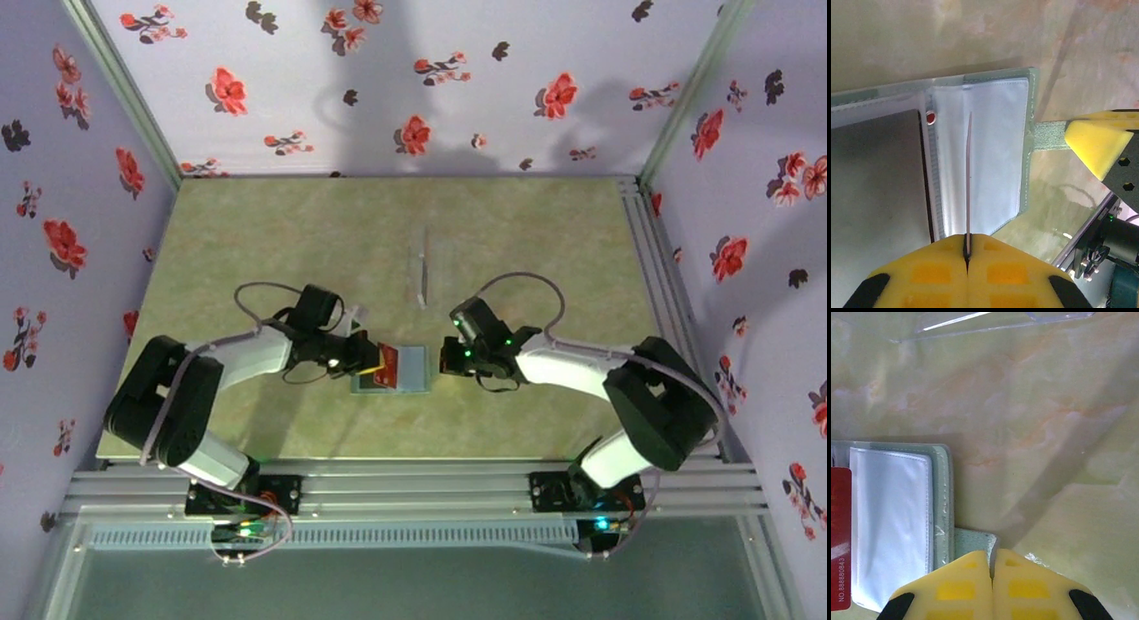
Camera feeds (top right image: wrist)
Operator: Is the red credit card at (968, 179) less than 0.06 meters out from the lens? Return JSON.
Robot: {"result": false}
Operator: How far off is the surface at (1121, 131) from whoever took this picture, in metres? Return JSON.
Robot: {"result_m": 0.153}
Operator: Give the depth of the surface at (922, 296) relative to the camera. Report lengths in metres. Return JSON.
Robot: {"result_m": 0.057}
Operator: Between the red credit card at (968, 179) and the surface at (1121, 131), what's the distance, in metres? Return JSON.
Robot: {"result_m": 0.095}
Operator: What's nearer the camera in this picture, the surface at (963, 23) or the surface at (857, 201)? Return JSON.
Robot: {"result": "surface at (857, 201)"}
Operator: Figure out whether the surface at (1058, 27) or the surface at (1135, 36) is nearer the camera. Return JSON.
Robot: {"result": "surface at (1058, 27)"}
